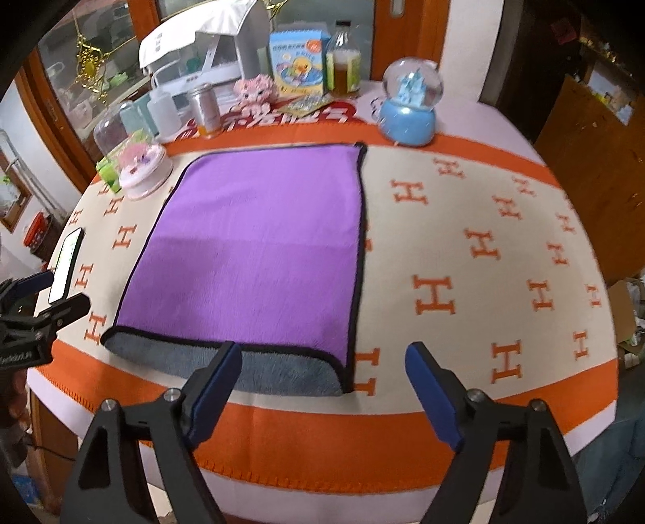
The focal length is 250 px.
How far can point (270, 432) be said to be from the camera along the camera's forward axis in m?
0.19

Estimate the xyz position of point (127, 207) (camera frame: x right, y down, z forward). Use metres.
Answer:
(-0.352, -0.124, 0.325)

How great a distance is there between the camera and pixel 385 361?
0.21m

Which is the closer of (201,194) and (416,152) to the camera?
(201,194)

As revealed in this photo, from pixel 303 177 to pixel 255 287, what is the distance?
0.17 m

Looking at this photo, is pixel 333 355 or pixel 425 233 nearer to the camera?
pixel 333 355

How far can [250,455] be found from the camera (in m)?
0.18

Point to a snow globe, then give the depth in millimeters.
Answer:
(408, 107), 301 millimeters

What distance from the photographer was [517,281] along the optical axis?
0.24 metres

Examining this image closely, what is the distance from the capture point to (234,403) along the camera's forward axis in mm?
199

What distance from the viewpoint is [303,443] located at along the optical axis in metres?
0.18

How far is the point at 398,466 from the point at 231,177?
0.41 meters

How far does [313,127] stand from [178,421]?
18.11 inches

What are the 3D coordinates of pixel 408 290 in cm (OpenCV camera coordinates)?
(8.8, 1.4, 24.6)

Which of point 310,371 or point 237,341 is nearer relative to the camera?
point 310,371

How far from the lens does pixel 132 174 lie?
298mm

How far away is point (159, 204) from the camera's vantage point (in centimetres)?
31.9

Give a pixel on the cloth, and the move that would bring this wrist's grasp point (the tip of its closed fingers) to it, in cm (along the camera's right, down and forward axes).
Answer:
(463, 250), offset (17.0, -6.9, 13.7)

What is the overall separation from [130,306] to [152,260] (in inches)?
2.63
